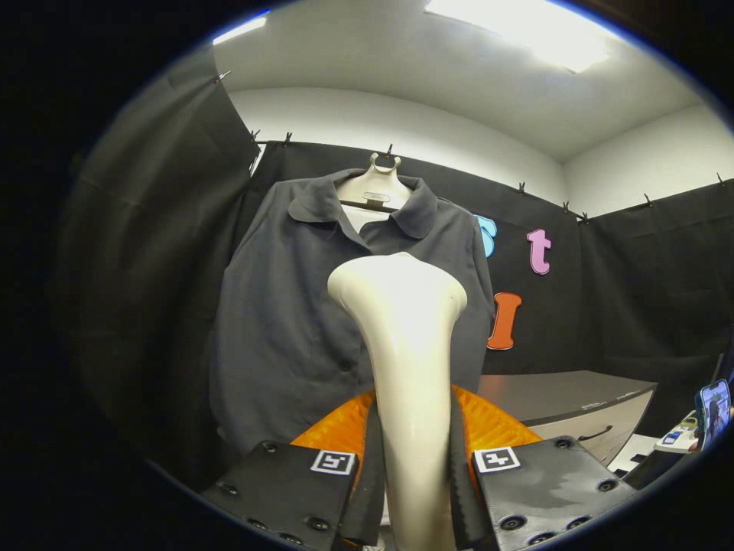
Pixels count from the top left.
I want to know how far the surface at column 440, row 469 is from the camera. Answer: Looks like 0.071 meters.
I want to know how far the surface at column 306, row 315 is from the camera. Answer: Looks like 0.360 meters.
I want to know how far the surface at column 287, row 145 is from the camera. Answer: Looks like 1.175 meters.
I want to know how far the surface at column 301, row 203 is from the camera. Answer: Looks like 0.410 meters.
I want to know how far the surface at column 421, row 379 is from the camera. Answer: Looks like 0.104 meters.
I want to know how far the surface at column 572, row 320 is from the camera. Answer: Looks like 1.076 meters.
